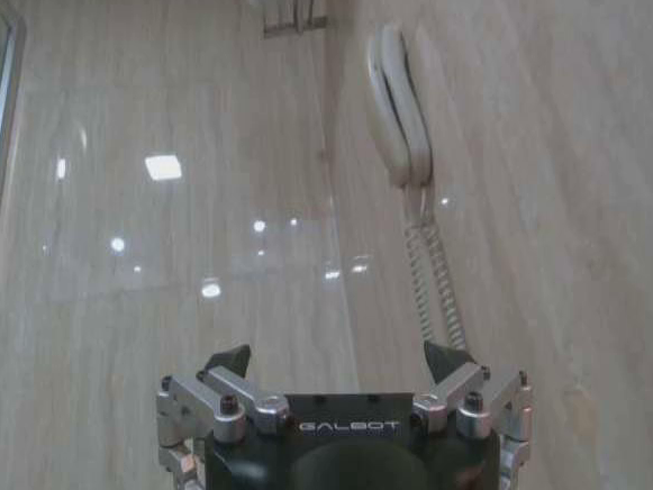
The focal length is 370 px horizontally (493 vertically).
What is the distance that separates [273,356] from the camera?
83.5 centimetres

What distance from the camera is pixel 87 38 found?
3.682 ft

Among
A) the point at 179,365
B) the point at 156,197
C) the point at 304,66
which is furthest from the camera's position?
the point at 304,66

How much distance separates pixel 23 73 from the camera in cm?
107.2

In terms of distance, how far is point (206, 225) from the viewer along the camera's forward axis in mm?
924

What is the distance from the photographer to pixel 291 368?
0.823 meters

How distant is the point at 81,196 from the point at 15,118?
0.317 m

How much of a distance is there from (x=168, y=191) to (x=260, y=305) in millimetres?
355

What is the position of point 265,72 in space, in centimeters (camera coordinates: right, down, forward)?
(-18.7, -40.2, 112.5)

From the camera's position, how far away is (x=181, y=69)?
1103 millimetres

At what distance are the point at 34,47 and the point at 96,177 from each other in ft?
1.451

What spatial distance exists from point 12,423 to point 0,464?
0.059 meters

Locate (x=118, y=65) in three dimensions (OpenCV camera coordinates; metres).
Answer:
(-0.634, -0.410, 1.096)

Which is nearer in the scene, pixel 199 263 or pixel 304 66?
pixel 199 263

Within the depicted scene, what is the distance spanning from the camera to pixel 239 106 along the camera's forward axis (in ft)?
3.544

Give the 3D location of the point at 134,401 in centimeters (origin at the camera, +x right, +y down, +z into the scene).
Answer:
(-41.7, 25.6, 78.1)

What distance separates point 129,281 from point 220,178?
0.302 meters

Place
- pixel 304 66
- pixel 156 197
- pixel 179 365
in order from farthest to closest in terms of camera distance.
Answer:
pixel 304 66, pixel 156 197, pixel 179 365

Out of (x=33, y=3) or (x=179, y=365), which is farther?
(x=33, y=3)

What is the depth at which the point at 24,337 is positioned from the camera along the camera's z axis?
0.807 metres

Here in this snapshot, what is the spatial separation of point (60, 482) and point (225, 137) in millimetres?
717

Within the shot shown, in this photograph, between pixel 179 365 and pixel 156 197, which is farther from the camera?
pixel 156 197

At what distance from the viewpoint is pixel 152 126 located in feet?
3.405
